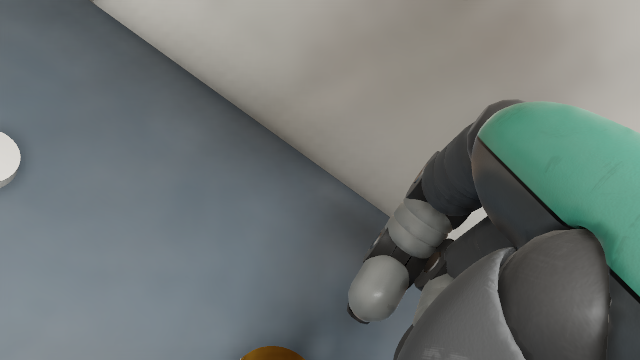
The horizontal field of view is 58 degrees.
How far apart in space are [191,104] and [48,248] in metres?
0.105

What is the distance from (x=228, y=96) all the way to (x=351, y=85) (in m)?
0.070

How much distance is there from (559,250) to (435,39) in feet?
0.550

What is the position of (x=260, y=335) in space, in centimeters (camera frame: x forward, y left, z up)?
(23.9, 2.5, -6.5)

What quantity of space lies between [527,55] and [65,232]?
0.197 meters

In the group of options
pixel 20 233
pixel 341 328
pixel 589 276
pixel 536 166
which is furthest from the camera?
pixel 341 328

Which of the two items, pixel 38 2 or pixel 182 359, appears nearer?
pixel 182 359

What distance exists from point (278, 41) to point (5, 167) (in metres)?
0.128

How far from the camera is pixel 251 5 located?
0.264 meters

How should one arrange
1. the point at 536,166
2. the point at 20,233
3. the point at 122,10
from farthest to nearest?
the point at 122,10
the point at 20,233
the point at 536,166

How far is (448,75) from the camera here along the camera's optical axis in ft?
0.830

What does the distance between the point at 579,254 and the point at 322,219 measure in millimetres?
205

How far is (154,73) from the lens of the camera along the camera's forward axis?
0.288m

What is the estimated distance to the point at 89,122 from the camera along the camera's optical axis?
25.4cm

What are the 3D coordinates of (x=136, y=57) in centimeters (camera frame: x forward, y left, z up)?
(28.8, 9.2, 6.1)

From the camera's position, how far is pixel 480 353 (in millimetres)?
93

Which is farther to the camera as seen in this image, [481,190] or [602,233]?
[481,190]

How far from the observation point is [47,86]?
0.253 metres

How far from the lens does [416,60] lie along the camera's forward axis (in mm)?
254

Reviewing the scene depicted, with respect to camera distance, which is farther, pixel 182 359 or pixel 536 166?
pixel 182 359

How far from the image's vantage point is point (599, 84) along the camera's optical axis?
233 millimetres

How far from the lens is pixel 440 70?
0.829ft

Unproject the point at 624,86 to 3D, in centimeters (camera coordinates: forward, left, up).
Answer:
(23.0, -12.2, 3.7)
